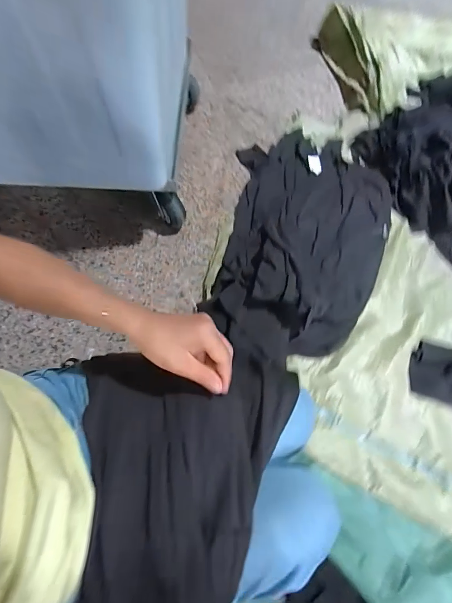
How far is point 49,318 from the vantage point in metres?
0.904

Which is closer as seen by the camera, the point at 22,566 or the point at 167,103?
the point at 22,566

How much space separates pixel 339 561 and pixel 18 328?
93.2 centimetres

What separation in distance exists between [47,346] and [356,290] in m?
0.816

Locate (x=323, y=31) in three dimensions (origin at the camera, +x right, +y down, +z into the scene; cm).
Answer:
(37.3, -103.3, 130.9)

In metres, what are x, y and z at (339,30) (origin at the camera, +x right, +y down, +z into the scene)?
(0.418, -1.002, 1.265)

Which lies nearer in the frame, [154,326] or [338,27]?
[154,326]

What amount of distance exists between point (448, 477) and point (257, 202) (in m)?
0.811

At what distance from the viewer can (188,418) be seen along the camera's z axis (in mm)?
418

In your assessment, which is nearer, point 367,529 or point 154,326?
point 154,326

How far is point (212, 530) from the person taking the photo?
36.3cm

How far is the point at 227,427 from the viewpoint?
0.414 metres

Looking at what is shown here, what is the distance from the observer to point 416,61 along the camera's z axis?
121.6 centimetres

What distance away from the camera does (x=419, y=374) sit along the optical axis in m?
0.851

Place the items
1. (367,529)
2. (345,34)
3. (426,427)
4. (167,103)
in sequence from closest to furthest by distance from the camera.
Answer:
(367,529), (426,427), (167,103), (345,34)

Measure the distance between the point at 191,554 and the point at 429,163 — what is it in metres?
1.127

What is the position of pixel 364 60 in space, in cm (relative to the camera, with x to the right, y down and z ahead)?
(51.0, -89.1, 126.3)

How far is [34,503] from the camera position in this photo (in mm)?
302

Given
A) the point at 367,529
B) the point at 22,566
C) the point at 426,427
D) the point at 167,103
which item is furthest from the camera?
the point at 167,103

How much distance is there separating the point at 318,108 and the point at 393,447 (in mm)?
1264

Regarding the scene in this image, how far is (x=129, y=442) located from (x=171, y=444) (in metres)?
0.051

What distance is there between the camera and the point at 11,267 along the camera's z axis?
369 mm

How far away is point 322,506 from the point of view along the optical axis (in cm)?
41.4
